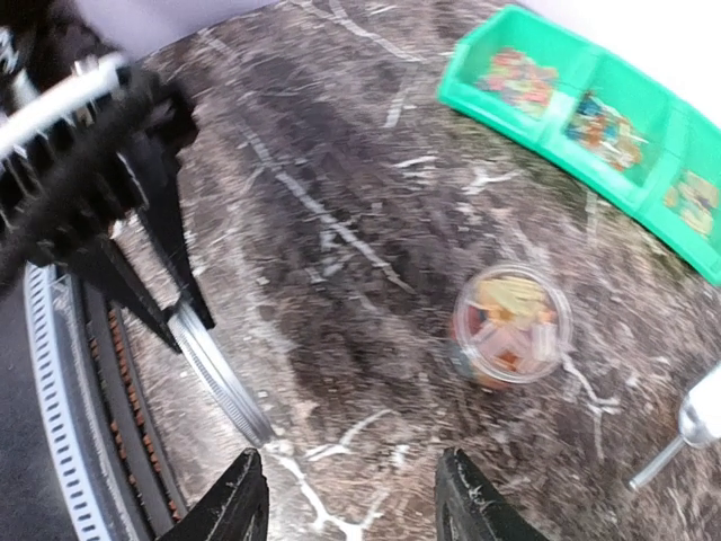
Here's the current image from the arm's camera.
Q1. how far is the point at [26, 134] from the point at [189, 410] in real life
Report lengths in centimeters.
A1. About 25.1 cm apart.

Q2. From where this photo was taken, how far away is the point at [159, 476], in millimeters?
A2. Close to 260 mm.

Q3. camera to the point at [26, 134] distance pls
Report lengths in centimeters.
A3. Roughly 8.7 cm.

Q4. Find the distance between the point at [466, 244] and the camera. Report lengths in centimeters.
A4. About 32.9 cm.

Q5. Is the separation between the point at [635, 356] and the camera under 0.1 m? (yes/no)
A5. No

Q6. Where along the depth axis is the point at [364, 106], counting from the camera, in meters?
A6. Depth: 0.406 m.

